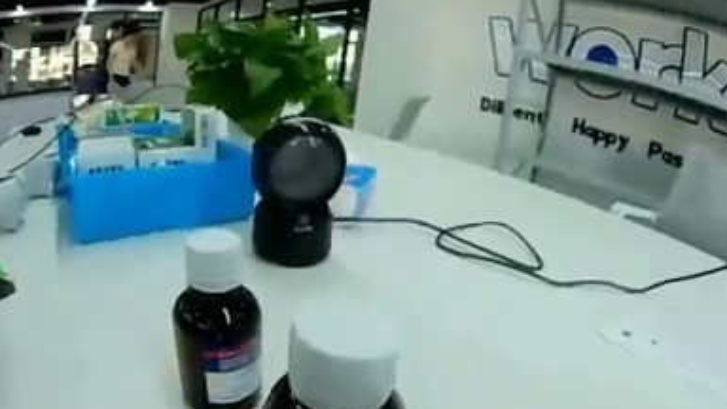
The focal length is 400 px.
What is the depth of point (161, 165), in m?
0.397
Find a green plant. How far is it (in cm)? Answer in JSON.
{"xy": [262, 67], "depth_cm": 63.3}
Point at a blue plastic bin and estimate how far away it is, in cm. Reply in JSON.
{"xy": [114, 203], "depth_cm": 37.4}
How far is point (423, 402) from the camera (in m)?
0.232
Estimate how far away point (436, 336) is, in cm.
30.0
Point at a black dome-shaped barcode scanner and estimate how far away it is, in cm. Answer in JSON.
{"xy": [300, 161], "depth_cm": 35.6}
